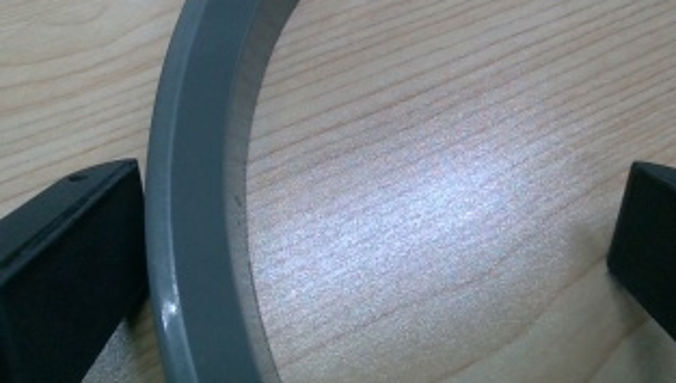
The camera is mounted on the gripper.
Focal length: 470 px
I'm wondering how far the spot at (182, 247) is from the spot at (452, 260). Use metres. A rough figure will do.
0.05 metres

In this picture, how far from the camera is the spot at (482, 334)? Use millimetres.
90 millimetres

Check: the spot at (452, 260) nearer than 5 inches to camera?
yes

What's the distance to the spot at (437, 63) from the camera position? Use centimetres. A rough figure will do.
11 centimetres

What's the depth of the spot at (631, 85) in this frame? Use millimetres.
112 millimetres

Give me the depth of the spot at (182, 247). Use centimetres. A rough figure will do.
8 centimetres

